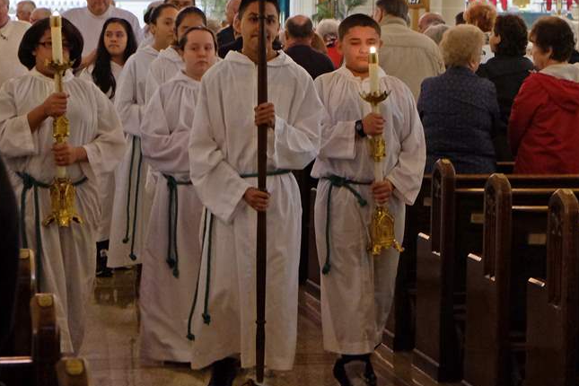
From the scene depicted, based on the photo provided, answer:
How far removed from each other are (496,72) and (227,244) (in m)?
2.52

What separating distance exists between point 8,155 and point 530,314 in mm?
2299

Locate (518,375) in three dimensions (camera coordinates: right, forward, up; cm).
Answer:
(98, 597, -78)

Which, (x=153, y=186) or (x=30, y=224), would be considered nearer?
(x=30, y=224)

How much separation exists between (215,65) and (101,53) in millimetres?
2835

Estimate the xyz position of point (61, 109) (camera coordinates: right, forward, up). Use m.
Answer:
(-0.94, 5.68, 0.34)

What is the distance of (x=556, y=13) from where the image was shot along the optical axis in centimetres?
2102

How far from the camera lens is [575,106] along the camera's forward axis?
6.94m

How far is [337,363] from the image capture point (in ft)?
20.5

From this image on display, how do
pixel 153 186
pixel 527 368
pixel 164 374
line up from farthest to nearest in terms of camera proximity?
pixel 153 186, pixel 164 374, pixel 527 368

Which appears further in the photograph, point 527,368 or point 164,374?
point 164,374

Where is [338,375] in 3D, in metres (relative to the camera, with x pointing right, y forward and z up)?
(0.22, 6.21, -0.81)

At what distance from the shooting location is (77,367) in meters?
2.73

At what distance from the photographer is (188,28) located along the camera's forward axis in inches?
274

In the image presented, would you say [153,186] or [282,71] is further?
[153,186]

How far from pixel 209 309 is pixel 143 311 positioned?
852 millimetres

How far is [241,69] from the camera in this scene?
5.89 metres

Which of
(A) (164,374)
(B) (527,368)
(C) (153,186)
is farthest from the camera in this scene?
(C) (153,186)

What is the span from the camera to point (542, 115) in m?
6.96

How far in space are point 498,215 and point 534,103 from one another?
1.25 meters

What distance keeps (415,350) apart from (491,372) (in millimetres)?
993

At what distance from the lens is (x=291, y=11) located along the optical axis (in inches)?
921

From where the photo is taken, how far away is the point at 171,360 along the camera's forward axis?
680 centimetres
